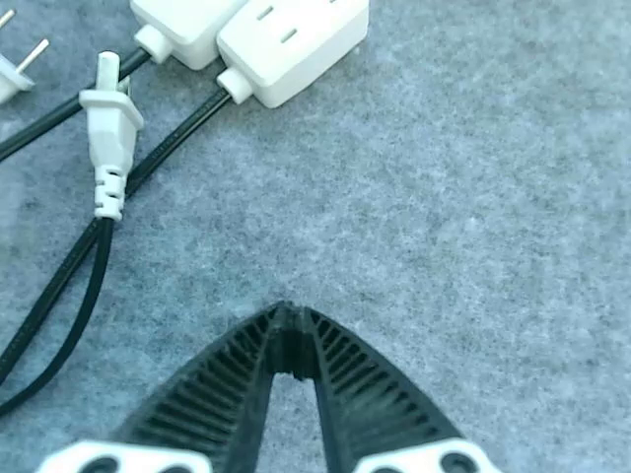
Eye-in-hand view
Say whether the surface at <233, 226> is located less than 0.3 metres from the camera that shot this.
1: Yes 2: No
1
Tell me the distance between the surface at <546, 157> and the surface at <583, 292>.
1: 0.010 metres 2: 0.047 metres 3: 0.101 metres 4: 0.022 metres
2
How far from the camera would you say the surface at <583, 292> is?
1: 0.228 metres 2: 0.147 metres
2
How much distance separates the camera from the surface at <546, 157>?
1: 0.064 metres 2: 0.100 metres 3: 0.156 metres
3
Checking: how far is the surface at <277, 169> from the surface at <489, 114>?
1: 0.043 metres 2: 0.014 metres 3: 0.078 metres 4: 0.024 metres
3
